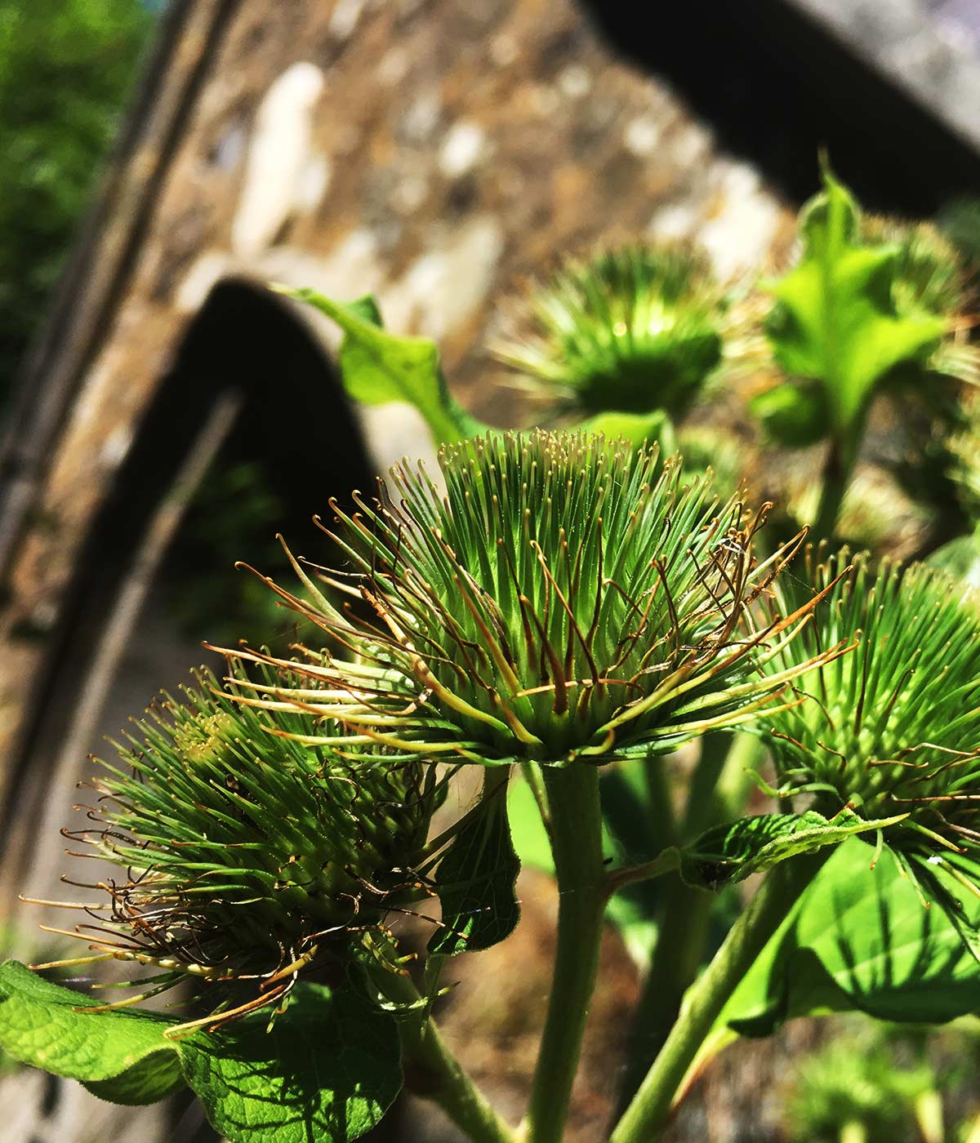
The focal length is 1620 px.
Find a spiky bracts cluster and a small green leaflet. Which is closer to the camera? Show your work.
Spiky bracts cluster: pixel (539, 609), depth: about 10.6 cm
Small green leaflet: pixel (839, 322), depth: about 14.3 cm
Depths: 10.6 < 14.3
Closer: spiky bracts cluster
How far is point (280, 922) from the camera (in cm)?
10.9
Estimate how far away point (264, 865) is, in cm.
10.9
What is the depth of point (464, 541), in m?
0.11
